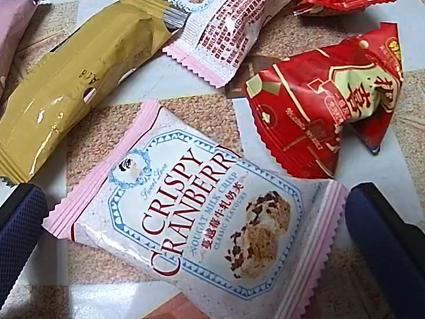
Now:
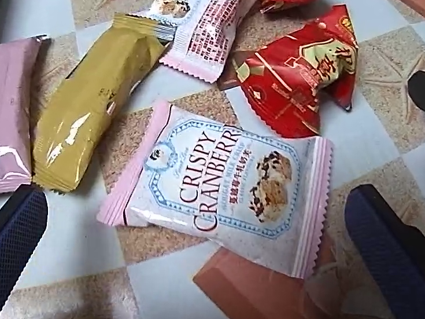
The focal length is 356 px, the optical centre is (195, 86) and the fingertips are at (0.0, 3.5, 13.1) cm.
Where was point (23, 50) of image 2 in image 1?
[14, 12]
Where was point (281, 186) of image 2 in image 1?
[273, 237]
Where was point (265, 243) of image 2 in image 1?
[235, 304]
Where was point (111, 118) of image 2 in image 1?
[89, 107]
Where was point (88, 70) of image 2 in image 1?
[75, 46]
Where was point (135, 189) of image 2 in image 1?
[91, 202]
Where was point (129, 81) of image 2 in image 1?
[121, 67]
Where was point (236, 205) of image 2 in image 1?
[208, 250]
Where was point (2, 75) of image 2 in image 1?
out of view
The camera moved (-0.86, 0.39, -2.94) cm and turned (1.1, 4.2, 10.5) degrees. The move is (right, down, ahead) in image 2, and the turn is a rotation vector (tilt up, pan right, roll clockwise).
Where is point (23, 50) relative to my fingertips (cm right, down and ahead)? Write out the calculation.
In image 1: (14, 12)
Lens distortion: too large to triangulate
Estimated depth ≈ 16.8 cm
Right of the camera ≈ -8.9 cm
Down from the camera ≈ -1.9 cm
Offset = (right, down, depth) - fingertips = (-8.9, -1.9, 16.8) - (0.0, 3.5, 13.1) = (-8.9, -5.4, 3.7) cm
If I closed now, would that point be between the fingertips? no
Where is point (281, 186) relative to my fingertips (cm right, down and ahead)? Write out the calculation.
In image 1: (273, 237)
Lens distortion: too large to triangulate
Estimated depth ≈ 12.1 cm
Right of the camera ≈ 3.1 cm
Down from the camera ≈ 3.5 cm
Offset = (right, down, depth) - fingertips = (3.1, 3.5, 12.1) - (0.0, 3.5, 13.1) = (3.1, 0.0, -1.0) cm
If I closed now, would that point be between the fingertips? maybe
